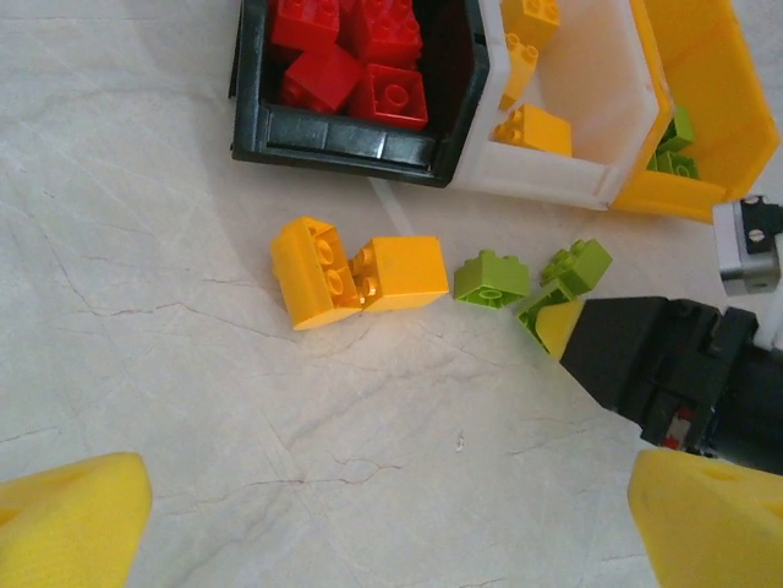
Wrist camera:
If the left and right halves of the photo were swapped, would the part of the black rectangular plastic bin at (273, 134) end up in the left half?
Options: yes | no
no
Which direction of camera yaw, right or left, would take the black rectangular plastic bin at (273, 134) farther from the middle of the image?
Options: left | right
right
